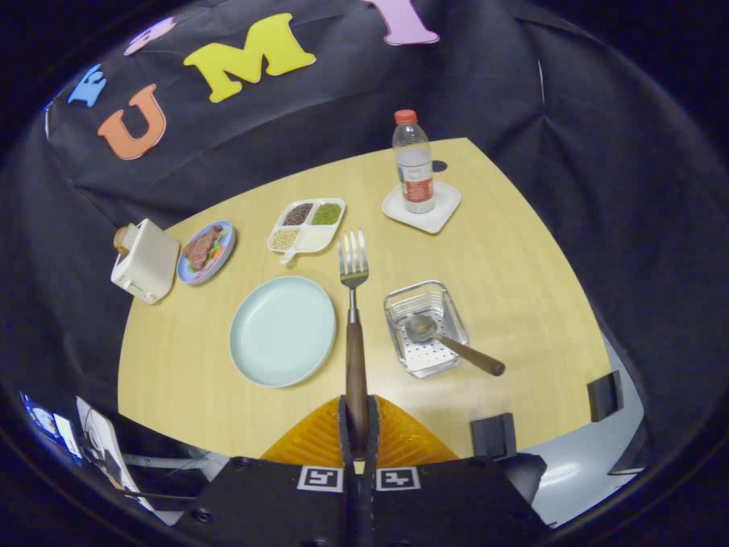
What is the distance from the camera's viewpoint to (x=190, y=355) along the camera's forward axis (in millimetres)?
429

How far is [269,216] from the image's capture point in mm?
630

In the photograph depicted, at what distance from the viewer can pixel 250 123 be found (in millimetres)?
644

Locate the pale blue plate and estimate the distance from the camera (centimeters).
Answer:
(282, 331), 41.3 centimeters

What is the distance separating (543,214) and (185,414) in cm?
138.7

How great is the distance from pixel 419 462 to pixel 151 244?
0.78m

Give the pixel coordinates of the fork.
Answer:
(354,311)

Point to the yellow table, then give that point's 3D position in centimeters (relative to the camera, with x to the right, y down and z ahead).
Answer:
(514, 254), at (25.6, -3.9, 39.2)

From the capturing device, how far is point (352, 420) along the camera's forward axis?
0.364 feet

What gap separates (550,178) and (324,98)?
0.88 meters

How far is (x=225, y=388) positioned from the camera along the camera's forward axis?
0.37m

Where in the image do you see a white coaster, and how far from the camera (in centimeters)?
(433, 220), 46.8 centimeters

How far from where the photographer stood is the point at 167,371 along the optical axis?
0.41m

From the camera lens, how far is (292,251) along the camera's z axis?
19.74 inches

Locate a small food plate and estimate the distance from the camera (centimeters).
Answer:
[206, 251], 57.8 centimeters

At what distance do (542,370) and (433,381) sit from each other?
0.16 metres

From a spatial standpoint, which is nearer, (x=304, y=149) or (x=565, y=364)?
(x=565, y=364)

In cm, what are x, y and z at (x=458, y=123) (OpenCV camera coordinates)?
(32.2, -60.1, 71.0)

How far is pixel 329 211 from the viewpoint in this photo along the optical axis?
1.814 ft

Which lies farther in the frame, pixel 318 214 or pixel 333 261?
pixel 318 214

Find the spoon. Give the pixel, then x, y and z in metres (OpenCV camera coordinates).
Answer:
(453, 343), at (0.088, 0.079, 0.237)

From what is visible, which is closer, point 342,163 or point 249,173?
point 342,163

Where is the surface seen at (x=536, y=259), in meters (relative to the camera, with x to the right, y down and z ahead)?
(0.293, -0.030, 0.374)
